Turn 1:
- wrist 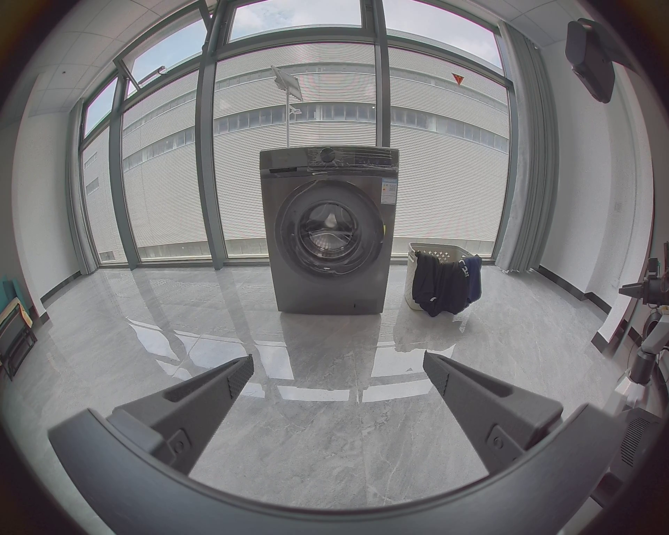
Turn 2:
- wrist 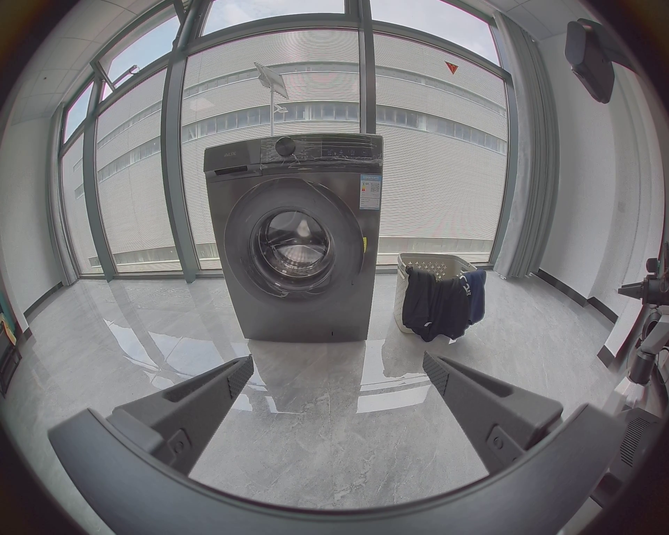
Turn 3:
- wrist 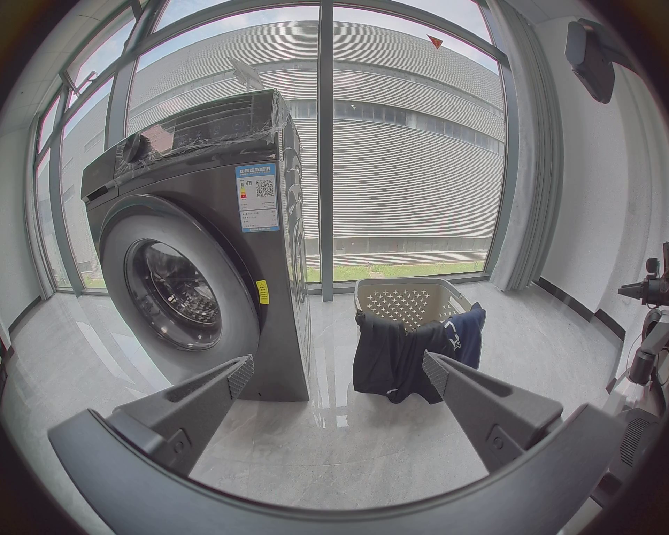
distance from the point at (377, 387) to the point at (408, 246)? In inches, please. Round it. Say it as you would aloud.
Thirty-nine inches
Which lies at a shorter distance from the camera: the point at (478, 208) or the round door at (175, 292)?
The round door at (175, 292)
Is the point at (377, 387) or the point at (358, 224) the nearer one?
The point at (377, 387)
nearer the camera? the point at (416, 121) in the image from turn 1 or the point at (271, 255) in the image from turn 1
The point at (271, 255) in the image from turn 1
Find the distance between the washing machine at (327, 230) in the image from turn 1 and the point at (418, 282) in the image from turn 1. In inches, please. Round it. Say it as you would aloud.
Twenty-one inches
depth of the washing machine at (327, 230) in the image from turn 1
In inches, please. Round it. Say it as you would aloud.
Thirty-three inches
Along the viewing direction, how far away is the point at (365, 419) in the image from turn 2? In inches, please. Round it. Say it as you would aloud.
Nineteen inches
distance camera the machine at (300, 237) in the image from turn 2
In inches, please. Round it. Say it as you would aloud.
Twenty-five inches
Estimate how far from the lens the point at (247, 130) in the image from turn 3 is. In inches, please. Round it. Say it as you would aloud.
Nine inches
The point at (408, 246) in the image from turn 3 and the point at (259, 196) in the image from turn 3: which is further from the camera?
The point at (408, 246) in the image from turn 3
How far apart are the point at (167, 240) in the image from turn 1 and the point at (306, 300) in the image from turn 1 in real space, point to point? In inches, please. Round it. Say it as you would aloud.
Seventy-three inches
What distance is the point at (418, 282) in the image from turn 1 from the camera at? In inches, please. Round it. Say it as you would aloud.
Thirty-four inches
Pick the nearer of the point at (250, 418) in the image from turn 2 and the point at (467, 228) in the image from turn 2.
The point at (250, 418) in the image from turn 2
